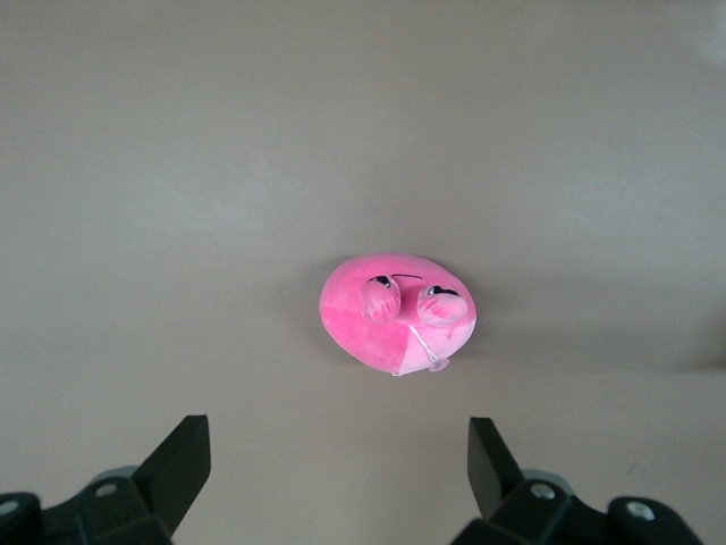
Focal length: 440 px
Is the distance from the camera to the spot at [348, 165] smaller than the distance from the camera to the spot at [522, 526]? Write 1 for yes and 0 for no.
=> 0
distance camera the spot at [423, 215]
Report lengths in cm.
=> ~60.4 cm
Say the depth of the spot at [697, 165]. Report lengths in cm.
=> ~59.3 cm
I'd like the distance from the camera to the spot at [604, 383]. Report lengths in cm.
=> ~62.2 cm
